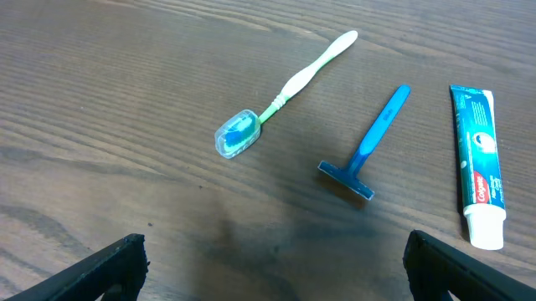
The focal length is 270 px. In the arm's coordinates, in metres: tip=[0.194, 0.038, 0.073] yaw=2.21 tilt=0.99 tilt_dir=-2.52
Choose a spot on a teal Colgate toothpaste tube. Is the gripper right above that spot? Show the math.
Teal Colgate toothpaste tube: pixel (484, 212)
Going straight down, the gripper lands at: (265, 275)
Gap right in the picture ≈ 0.138 m
Gap up in the picture ≈ 0.035 m
Picture right, in the arm's axes = (cos(yaw), sin(yaw)) = (cos(2.21), sin(2.21)) = (-0.597, 0.803)
Picture up, in the arm's axes = (-sin(yaw), cos(yaw)) = (-0.803, -0.597)
Move = gap right × picture right + gap up × picture up = 0.138 × (-0.597, 0.803) + 0.035 × (-0.803, -0.597) = (-0.110, 0.090) m
Target = tip + move = (0.194, 0.038) + (-0.110, 0.090) = (0.084, 0.128) m
Distance to move = √((-0.110)² + 0.090²) = 0.142 m
Lined up (within 0.02 m)? 0.142 ≥ 0.02, so no
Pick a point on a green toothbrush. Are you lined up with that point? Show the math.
Green toothbrush: pixel (237, 134)
Going straight down, the gripper lands at: (265, 275)
Gap right in the picture ≈ -0.021 m
Gap up in the picture ≈ 0.091 m
Picture right, in the arm's axes = (cos(yaw), sin(yaw)) = (cos(2.21), sin(2.21)) = (-0.597, 0.803)
Picture up, in the arm's axes = (-sin(yaw), cos(yaw)) = (-0.803, -0.597)
Move = gap right × picture right + gap up × picture up = -0.021 × (-0.597, 0.803) + 0.091 × (-0.803, -0.597) = (-0.061, -0.071) m
Target = tip + move = (0.194, 0.038) + (-0.061, -0.071) = (0.133, -0.033) m
Distance to move = √((-0.061)² + (-0.071)²) = 0.094 m
Lined up (within 0.02 m)? 0.094 ≥ 0.02, so no
